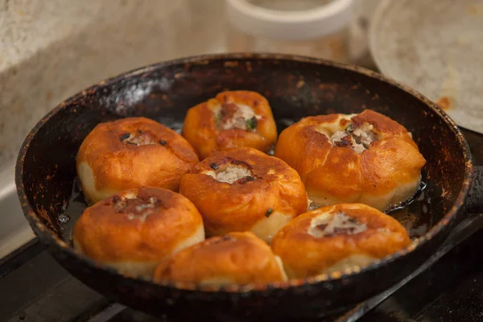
I need to know: is the meat filling at x=336, y=225 over 1.1 meters from the camera? Return a boolean.
=> false
Any idea how far the meat filling at x=336, y=225 is from the surface at x=2, y=171, in m? Number only.
=> 0.320
Report the depth value at the surface at x=427, y=71. (Unit: m) Number only.
=> 0.767
